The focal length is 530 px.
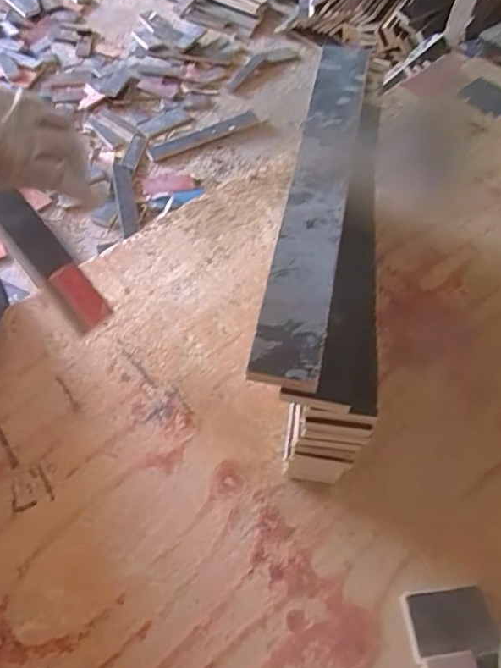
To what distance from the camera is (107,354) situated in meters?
0.565

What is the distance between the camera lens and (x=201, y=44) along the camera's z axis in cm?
204.2

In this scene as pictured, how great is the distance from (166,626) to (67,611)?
82 mm

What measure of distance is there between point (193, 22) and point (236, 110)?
2.095 ft

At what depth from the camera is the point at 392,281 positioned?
61.9 centimetres

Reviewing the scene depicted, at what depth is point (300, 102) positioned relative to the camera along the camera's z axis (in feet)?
6.222

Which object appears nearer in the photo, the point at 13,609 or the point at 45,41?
the point at 13,609

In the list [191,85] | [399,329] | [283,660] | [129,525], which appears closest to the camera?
[283,660]

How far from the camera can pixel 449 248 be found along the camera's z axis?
2.145 ft

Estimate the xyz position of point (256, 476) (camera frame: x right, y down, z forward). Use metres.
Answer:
(0.005, 0.131, 0.501)

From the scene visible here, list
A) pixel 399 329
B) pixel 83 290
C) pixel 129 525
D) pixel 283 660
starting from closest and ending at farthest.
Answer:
1. pixel 283 660
2. pixel 129 525
3. pixel 83 290
4. pixel 399 329

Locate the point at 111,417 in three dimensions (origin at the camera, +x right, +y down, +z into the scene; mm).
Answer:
(-140, 82, 529)

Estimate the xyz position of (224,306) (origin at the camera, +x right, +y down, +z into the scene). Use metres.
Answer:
(-0.030, -0.033, 0.598)

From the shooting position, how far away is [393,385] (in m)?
0.548

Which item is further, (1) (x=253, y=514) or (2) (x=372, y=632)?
(1) (x=253, y=514)

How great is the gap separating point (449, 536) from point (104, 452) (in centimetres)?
32.0

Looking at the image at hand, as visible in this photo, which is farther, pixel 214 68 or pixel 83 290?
pixel 214 68

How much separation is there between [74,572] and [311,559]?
0.200 metres

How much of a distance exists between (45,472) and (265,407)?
0.218 meters

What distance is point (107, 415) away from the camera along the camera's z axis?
0.530 meters

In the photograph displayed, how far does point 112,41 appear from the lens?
2.038 meters

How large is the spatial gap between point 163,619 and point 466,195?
0.607 metres

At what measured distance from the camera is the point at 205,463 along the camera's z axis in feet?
1.656
